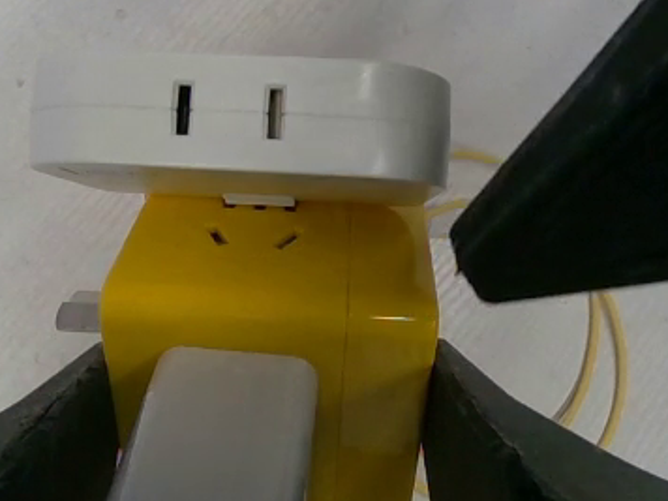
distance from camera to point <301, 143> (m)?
It's roughly 0.100 metres from the lens.

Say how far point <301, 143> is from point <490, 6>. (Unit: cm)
Straight line: 20.9 centimetres.

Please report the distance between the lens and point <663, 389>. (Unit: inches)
Estimated at 11.4 inches.

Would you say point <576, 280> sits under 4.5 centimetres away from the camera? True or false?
false

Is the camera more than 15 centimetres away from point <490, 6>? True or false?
true

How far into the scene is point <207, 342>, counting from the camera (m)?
It's 0.122 metres away.

